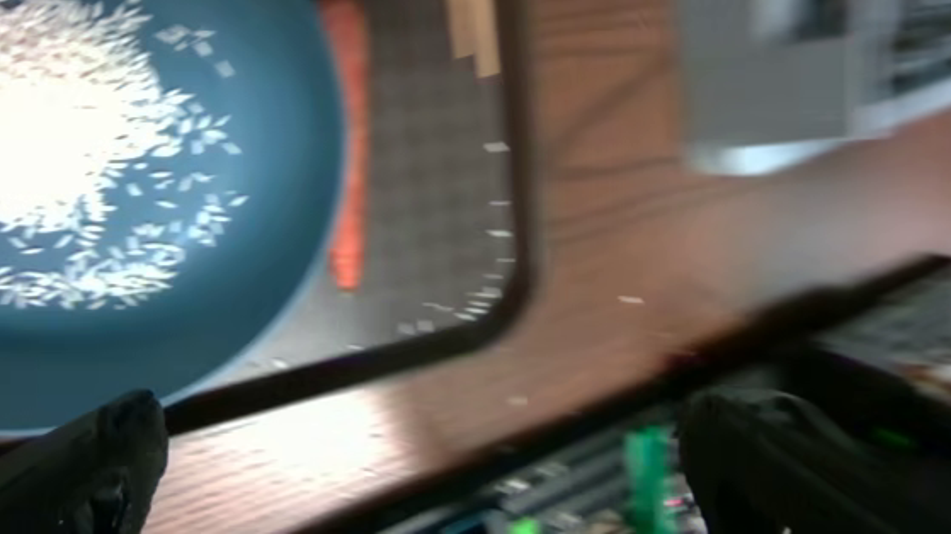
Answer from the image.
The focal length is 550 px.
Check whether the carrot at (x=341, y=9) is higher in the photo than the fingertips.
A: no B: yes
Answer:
B: yes
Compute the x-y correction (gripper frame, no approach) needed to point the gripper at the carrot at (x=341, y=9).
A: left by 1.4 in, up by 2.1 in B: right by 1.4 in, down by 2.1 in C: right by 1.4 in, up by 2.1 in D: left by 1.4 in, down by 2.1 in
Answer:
A: left by 1.4 in, up by 2.1 in
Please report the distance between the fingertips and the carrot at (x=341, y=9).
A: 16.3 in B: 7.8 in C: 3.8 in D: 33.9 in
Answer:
B: 7.8 in
